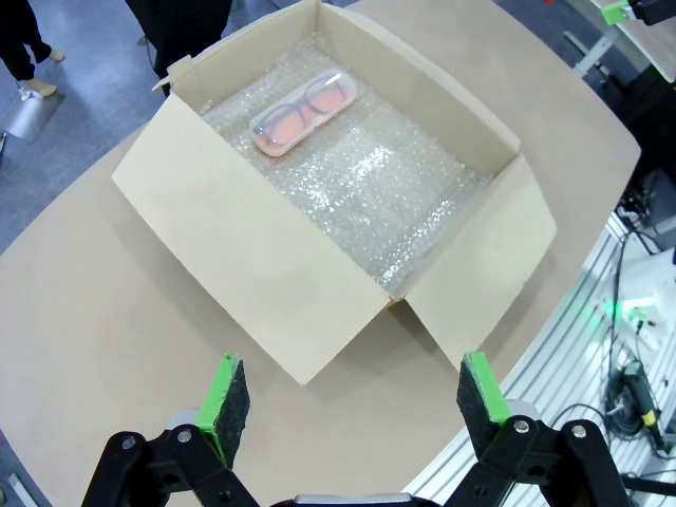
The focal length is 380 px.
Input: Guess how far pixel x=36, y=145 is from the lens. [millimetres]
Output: 1369 millimetres
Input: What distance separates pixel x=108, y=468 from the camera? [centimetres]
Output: 7.3 centimetres
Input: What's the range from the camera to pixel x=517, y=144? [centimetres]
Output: 44.8 centimetres
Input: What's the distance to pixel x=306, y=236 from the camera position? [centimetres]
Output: 36.9 centimetres
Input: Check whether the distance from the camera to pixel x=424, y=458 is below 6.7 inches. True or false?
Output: False
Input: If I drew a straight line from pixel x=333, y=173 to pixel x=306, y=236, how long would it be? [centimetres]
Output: 14.7 centimetres
